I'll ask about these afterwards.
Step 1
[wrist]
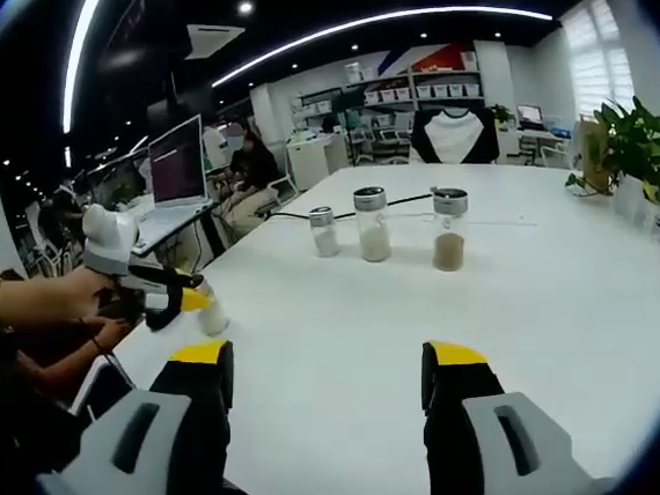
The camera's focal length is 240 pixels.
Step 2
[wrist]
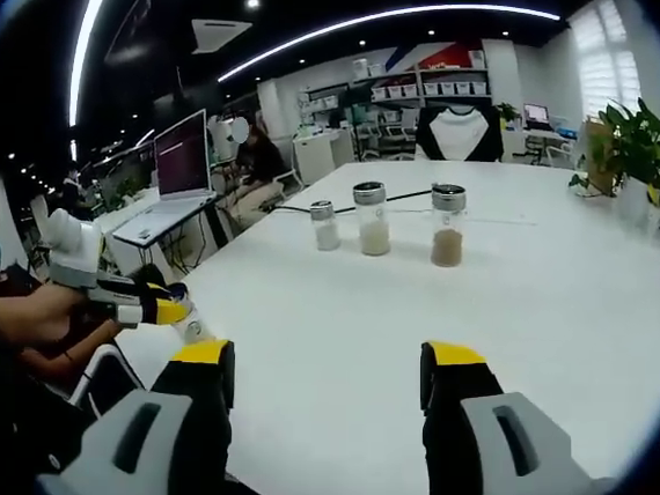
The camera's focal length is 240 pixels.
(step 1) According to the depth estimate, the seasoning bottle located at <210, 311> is 32 cm from the camera.
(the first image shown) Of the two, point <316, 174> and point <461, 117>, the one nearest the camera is point <461, 117>.
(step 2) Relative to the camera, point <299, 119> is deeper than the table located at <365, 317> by 490 cm.
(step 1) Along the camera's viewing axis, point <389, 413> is 20 cm out.
